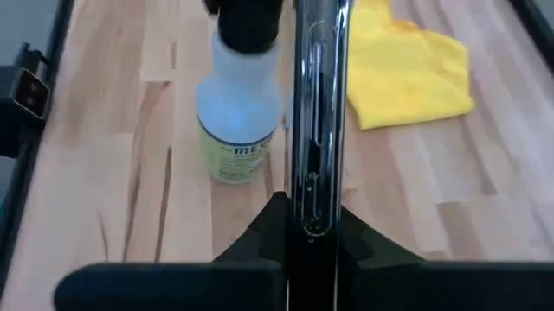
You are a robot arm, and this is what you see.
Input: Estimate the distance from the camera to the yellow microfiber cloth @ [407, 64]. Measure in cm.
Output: 40.0 cm
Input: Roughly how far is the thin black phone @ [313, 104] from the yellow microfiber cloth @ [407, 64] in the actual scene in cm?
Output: 39.5 cm
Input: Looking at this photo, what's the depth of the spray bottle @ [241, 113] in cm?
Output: 20.9 cm
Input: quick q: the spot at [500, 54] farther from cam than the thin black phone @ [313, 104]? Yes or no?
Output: yes
